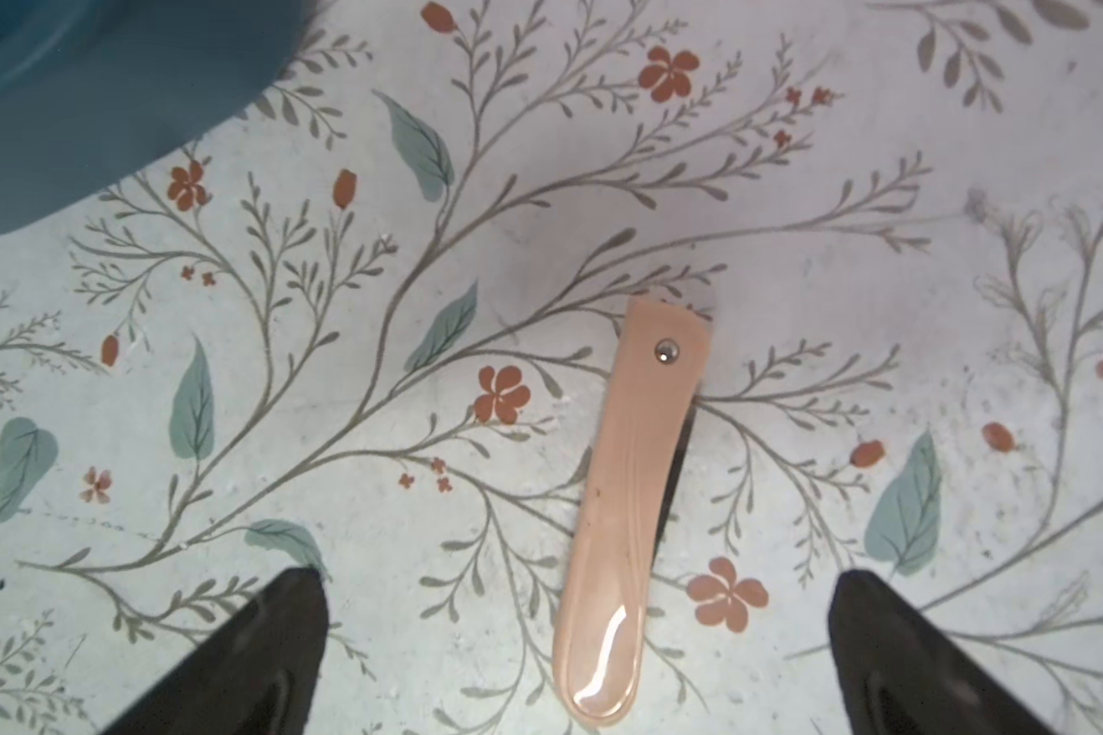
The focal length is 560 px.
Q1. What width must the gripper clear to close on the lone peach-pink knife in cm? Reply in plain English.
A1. Maybe 2.0 cm.

